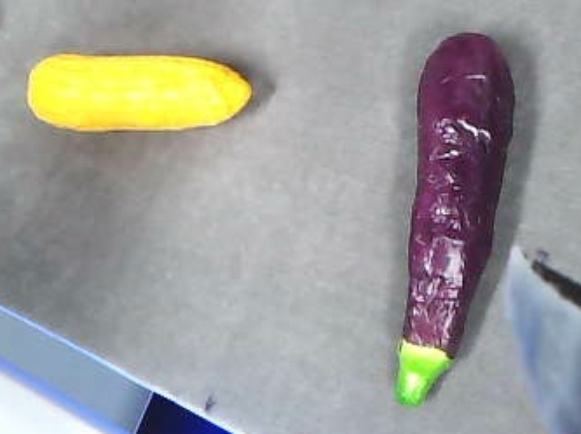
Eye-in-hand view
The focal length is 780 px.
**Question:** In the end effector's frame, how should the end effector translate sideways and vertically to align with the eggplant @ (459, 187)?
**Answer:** right: 9.2cm / down: 7.6cm

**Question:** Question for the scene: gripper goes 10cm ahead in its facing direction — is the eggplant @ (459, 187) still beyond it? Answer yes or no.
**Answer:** yes

